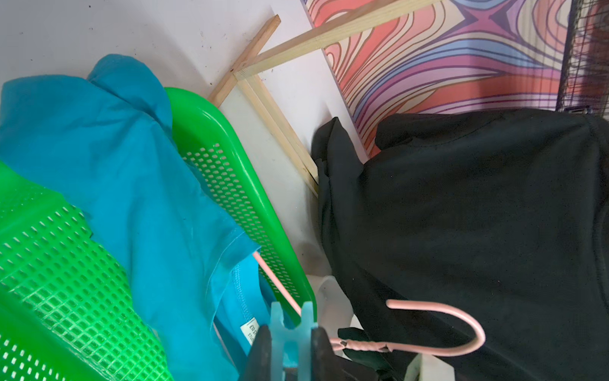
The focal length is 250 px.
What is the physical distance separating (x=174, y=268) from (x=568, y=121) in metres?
0.477

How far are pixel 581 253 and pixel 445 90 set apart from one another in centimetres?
37.9

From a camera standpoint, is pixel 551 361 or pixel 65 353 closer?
pixel 65 353

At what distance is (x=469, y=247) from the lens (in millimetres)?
370

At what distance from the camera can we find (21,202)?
0.191 meters

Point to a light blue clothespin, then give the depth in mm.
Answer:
(291,339), 85 mm

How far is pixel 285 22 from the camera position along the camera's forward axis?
47.3cm

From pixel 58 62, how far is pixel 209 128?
0.476ft

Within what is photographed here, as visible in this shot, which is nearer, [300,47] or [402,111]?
[300,47]

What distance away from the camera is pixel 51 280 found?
0.216 m

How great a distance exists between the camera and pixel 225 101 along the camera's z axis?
368 millimetres

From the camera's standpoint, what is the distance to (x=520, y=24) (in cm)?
45.2

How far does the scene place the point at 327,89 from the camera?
22.89 inches

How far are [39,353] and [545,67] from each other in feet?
2.585

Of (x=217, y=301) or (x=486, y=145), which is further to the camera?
(x=486, y=145)

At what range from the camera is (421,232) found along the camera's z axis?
409 mm

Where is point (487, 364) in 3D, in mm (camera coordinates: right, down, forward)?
(236, 213, 342)

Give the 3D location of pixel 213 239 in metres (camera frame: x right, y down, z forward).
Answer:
(-0.080, 0.040, 0.214)
